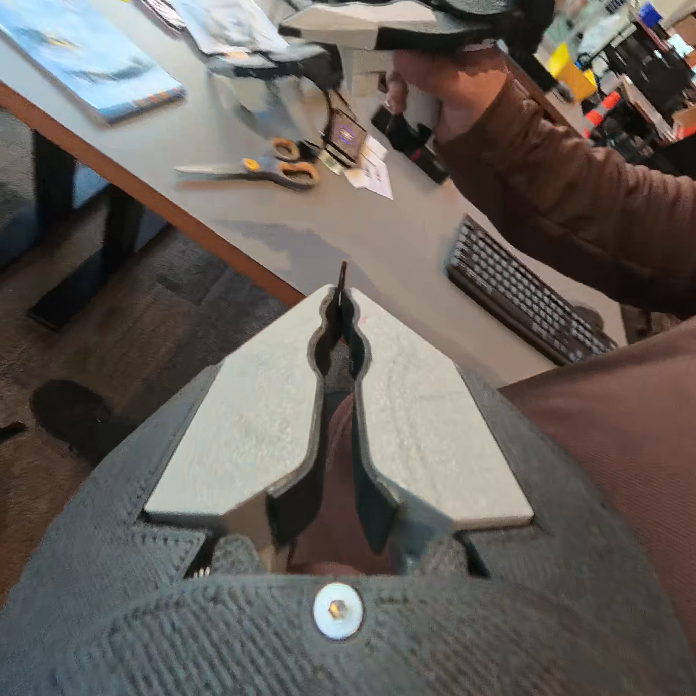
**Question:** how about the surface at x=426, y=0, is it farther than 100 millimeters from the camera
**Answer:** Yes.

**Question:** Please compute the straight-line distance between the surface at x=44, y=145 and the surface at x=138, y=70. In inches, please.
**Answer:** Straight line: 23.0 inches.

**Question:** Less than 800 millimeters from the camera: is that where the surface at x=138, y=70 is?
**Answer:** Yes.

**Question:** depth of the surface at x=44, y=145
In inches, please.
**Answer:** I'd say 33.5 inches.

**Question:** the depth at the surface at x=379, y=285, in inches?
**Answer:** Around 21.8 inches.

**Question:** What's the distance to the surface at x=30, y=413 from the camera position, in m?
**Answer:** 0.901 meters from the camera.

